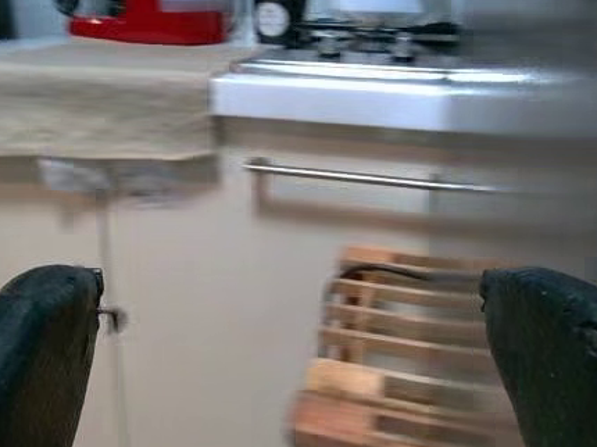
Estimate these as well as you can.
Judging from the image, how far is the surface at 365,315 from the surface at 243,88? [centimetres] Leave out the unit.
23.5
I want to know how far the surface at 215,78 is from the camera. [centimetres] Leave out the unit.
52.6
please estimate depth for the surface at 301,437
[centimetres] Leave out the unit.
31.4
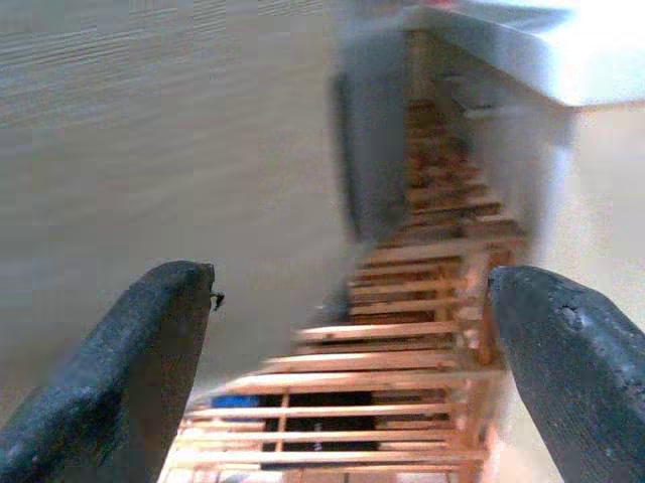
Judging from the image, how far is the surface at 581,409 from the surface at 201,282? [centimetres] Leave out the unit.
7.6
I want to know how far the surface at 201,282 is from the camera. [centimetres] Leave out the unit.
9.0
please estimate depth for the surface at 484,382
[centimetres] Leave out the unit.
51.1
